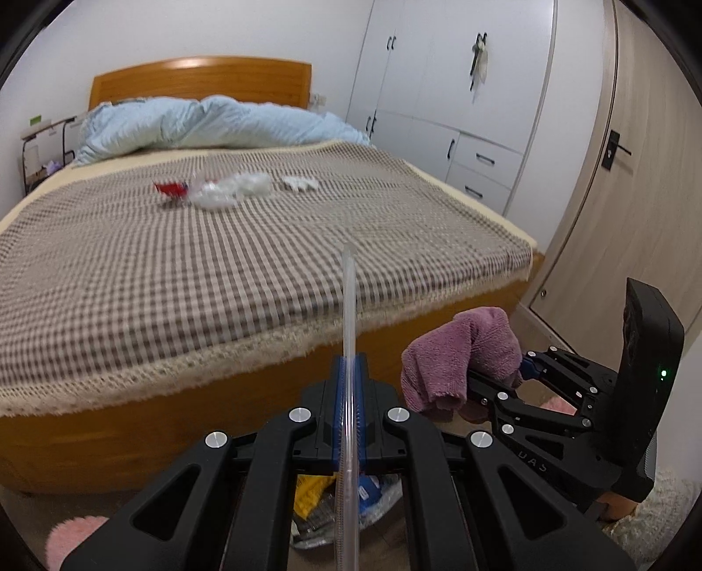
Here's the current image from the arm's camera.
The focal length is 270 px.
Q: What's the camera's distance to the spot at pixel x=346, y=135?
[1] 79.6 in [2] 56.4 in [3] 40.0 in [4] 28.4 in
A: [3] 40.0 in
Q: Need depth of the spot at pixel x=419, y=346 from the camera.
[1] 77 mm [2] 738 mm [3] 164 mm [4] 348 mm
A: [3] 164 mm
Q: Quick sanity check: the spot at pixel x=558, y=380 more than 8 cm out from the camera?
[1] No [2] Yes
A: [2] Yes
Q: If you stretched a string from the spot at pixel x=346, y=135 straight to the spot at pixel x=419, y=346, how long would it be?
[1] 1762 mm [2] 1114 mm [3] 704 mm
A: [2] 1114 mm
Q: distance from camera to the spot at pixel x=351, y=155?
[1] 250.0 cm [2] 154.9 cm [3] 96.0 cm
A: [3] 96.0 cm
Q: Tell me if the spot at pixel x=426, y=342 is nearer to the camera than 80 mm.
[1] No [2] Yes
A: [1] No
